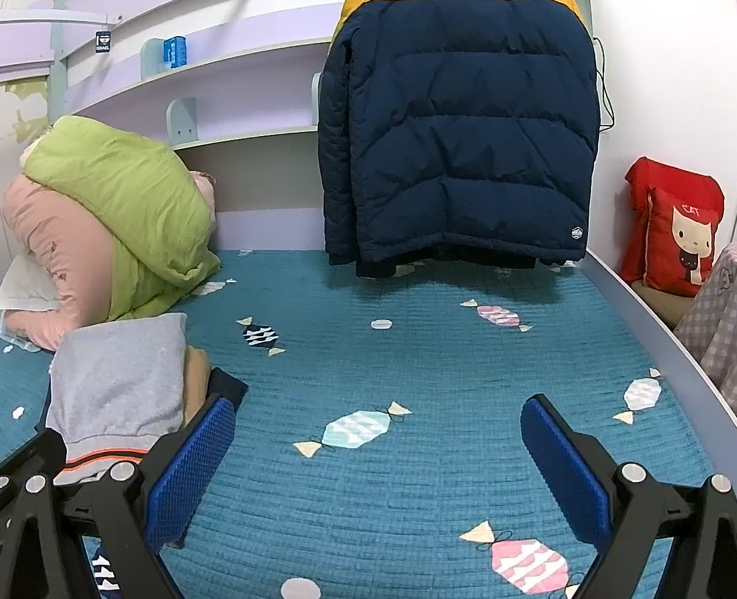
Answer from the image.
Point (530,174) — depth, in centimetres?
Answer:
about 60.1cm
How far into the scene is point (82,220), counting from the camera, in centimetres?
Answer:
about 59.4cm
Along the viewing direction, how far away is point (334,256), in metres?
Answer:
about 0.793m
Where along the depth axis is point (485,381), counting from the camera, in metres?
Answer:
about 0.574m
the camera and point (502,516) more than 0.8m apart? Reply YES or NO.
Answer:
NO
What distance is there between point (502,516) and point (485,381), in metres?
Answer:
about 0.255m
